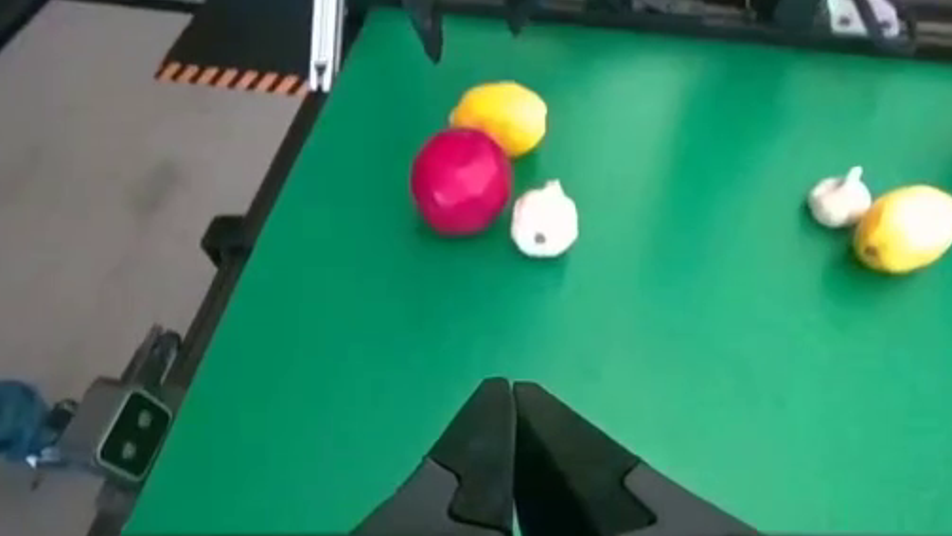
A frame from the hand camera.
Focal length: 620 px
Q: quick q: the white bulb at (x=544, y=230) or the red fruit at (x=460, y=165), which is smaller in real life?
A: white bulb
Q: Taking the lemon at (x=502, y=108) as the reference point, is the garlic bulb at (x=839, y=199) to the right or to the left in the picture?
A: right
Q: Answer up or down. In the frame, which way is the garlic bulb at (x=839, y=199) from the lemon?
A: down
